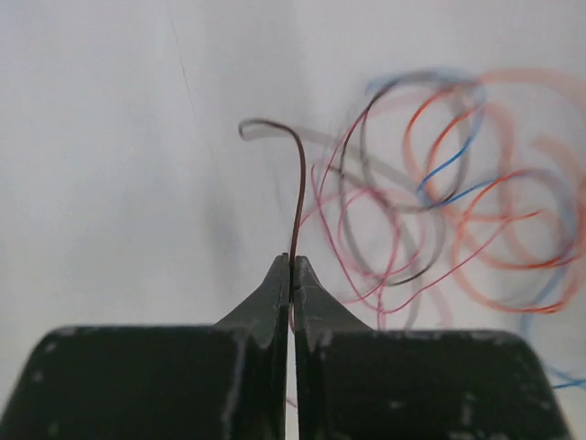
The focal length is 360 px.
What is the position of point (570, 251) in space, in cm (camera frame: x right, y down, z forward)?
(19.3, 2.0, 24.9)

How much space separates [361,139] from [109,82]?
6.81 inches

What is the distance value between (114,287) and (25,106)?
0.134 metres

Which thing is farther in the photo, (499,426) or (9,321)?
(9,321)

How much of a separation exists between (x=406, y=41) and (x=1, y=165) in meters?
0.285

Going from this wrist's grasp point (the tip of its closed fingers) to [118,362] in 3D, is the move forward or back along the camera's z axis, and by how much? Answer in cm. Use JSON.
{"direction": "back", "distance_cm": 11.7}

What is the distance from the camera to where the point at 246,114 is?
240mm

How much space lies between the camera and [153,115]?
238 millimetres

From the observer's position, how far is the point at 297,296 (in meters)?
0.102

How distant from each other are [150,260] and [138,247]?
0.012 metres

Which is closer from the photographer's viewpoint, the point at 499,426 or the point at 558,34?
the point at 499,426

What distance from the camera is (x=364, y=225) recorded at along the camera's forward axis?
24.4 centimetres

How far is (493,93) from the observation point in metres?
0.246

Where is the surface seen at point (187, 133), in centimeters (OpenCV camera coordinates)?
(-7.3, -6.0, 23.9)

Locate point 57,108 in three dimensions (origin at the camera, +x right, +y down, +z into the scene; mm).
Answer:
(-159, -76, 236)

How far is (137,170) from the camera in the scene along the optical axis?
238mm

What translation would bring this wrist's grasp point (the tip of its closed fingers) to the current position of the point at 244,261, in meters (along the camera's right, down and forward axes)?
(-0.033, 0.008, 0.092)

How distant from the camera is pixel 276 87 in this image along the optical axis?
24.1 centimetres

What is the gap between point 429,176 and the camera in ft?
0.804

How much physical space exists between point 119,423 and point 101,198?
0.240 meters

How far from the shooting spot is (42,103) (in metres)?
0.235

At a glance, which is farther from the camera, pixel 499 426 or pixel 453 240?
pixel 453 240

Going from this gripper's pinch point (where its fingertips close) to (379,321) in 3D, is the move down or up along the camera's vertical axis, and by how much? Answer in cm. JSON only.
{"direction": "down", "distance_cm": 5.0}

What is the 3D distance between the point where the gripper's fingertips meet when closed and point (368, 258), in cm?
10.8

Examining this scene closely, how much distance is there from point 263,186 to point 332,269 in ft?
0.239
